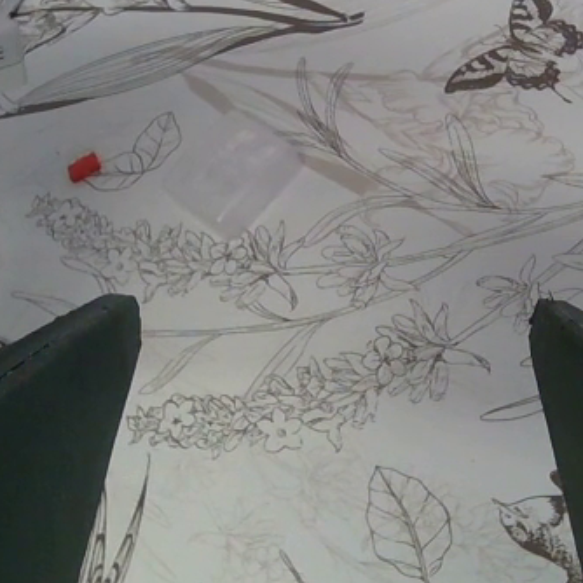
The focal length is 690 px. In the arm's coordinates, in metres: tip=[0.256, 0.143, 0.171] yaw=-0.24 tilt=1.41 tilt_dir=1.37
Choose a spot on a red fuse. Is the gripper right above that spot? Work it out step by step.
Red fuse: pixel (88, 164)
Going straight down, the gripper lands at: (417, 467)
Offset right in the picture ≈ -0.185 m
Offset up in the picture ≈ 0.178 m
Picture right, in the arm's axes = (cos(yaw), sin(yaw)) = (cos(-0.24), sin(-0.24)) = (0.971, -0.238)
Picture up, in the arm's axes = (-sin(yaw), cos(yaw)) = (0.238, 0.971)
Move = offset right × picture right + offset up × picture up = -0.185 × (0.971, -0.238) + 0.178 × (0.238, 0.971) = (-0.137, 0.217) m
Target = tip + move = (0.256, 0.143) + (-0.137, 0.217) = (0.119, 0.360) m
Length of the move = √((-0.137)² + 0.217²) = 0.257 m
Lined up (within 0.02 m)? 0.257 ≥ 0.02, so no
